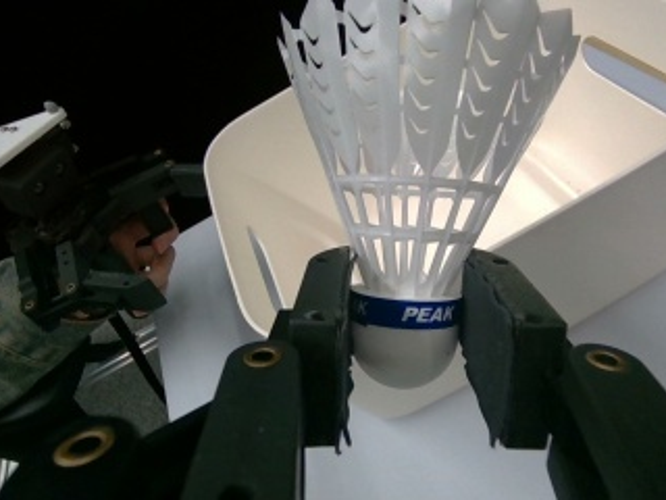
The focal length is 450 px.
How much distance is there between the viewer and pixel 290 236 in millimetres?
344

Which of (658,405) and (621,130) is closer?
(658,405)

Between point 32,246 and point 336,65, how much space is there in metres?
0.284

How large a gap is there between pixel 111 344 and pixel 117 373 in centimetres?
10.5

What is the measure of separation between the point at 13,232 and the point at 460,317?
12.54 inches

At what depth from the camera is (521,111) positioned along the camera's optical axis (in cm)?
7.1

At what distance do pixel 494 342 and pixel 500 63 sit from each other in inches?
1.73

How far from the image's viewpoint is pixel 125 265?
0.349m

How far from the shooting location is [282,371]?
63 mm

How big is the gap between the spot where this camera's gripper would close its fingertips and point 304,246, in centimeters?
24.5

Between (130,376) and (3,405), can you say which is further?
(130,376)

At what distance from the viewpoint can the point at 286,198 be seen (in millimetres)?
348

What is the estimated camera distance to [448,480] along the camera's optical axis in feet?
0.873

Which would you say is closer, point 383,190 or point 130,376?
point 383,190

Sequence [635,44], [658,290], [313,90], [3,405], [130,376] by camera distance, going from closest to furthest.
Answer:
[313,90]
[635,44]
[658,290]
[3,405]
[130,376]

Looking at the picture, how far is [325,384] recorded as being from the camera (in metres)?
0.072

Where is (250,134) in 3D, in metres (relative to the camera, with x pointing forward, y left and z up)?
(0.305, 0.054, 0.077)

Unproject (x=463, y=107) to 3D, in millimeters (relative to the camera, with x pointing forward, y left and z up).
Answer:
(69, -20, 22)

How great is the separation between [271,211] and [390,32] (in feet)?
0.894

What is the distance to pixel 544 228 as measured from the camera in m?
0.178

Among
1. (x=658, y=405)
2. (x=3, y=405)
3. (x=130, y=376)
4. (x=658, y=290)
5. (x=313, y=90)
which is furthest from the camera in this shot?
(x=130, y=376)

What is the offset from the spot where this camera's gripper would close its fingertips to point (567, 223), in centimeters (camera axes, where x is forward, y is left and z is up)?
(7.0, -8.1, 1.7)

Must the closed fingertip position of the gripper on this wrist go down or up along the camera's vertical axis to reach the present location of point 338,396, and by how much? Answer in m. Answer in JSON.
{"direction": "down", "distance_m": 0.017}

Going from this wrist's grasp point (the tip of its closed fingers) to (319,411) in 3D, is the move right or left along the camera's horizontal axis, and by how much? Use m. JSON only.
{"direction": "left", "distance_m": 0.018}

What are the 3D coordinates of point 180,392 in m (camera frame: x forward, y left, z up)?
(0.378, 0.125, -0.117)

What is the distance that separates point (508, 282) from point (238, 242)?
197 millimetres

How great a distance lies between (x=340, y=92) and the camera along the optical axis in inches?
2.86
